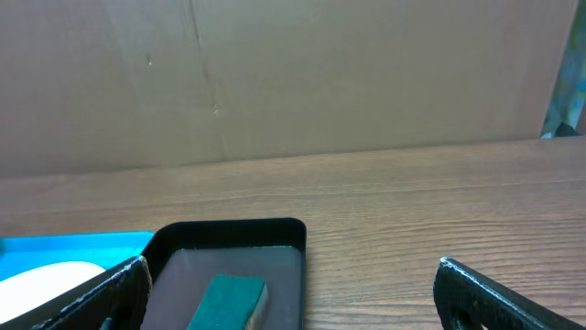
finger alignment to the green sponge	5 centimeters to the left, 16 centimeters down.
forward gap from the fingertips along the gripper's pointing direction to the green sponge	13 centimeters.
